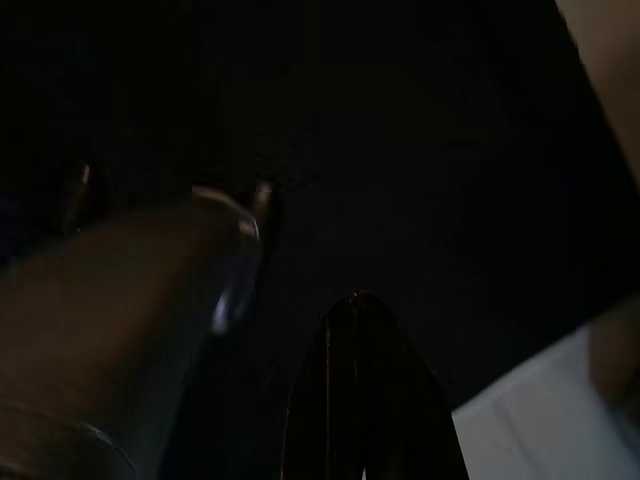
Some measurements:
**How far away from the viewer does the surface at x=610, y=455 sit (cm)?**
75 cm

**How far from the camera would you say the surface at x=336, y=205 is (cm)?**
61 cm

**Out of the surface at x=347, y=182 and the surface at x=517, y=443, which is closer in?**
the surface at x=347, y=182

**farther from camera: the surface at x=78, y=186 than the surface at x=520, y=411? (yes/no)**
no

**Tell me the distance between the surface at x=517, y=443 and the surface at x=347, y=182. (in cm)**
55 cm

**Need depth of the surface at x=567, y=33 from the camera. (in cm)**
62 cm

